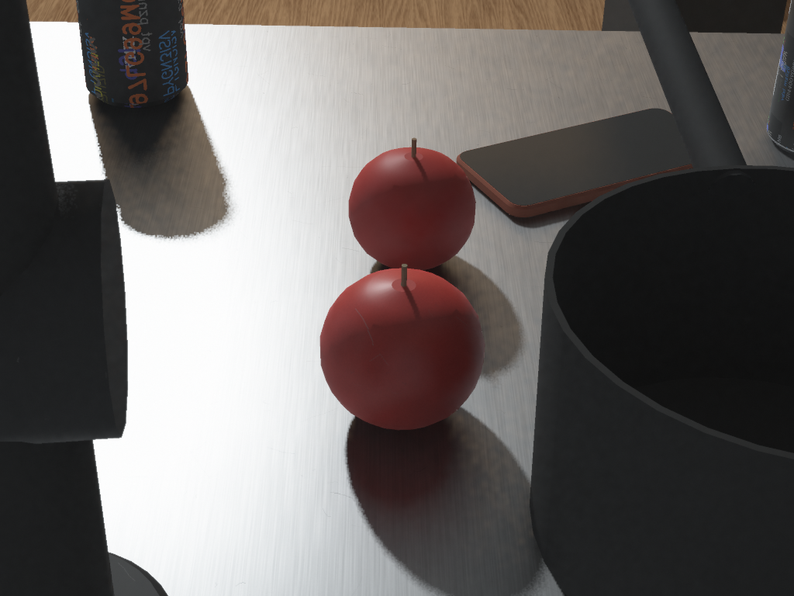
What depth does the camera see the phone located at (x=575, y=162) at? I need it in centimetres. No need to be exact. 81 cm
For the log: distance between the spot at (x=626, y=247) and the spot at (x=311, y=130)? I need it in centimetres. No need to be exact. 32 cm
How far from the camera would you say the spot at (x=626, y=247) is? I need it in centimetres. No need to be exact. 58 cm
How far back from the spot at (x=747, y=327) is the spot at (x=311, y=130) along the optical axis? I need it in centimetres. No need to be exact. 23 cm
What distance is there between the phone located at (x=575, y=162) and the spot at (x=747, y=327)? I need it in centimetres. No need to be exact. 21 cm
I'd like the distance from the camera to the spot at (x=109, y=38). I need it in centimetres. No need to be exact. 84 cm
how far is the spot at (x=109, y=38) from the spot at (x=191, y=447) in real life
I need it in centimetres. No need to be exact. 35 cm
